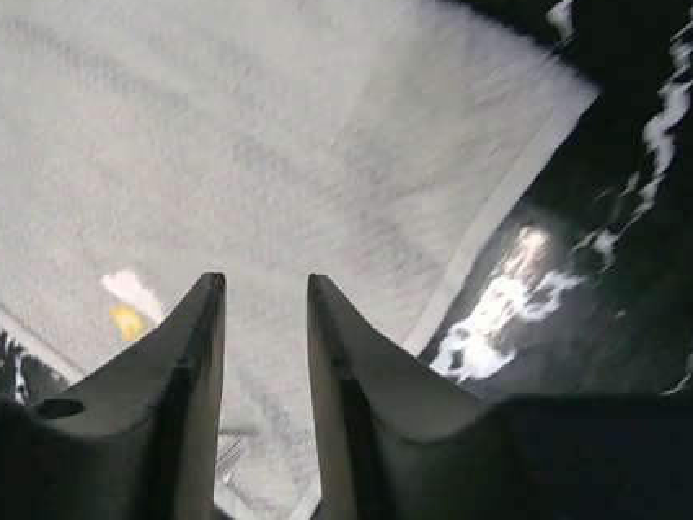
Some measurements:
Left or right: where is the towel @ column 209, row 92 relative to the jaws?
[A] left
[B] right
[A]
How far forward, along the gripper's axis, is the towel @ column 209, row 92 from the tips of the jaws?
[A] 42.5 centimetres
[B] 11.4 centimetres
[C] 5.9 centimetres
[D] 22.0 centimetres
[B]
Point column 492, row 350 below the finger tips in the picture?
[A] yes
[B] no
[A]
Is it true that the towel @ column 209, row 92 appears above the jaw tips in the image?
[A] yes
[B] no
[A]
